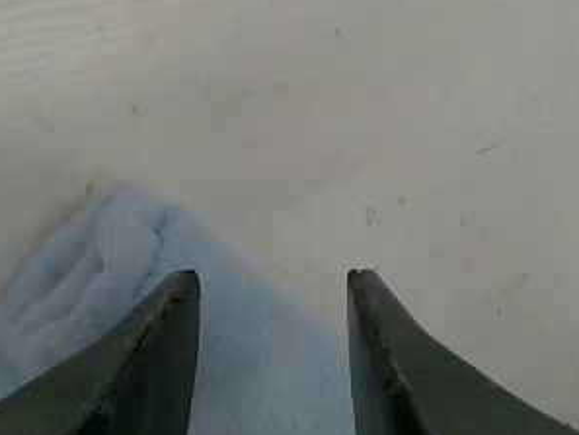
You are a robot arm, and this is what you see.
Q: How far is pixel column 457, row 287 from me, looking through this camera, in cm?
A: Approximately 30.0 centimetres.
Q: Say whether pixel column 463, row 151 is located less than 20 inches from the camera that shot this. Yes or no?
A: Yes
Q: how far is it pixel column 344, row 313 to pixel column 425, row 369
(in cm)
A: The distance is about 17.9 centimetres.
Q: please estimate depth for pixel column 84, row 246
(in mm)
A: About 223 millimetres from the camera.
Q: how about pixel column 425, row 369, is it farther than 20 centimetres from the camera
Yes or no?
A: No
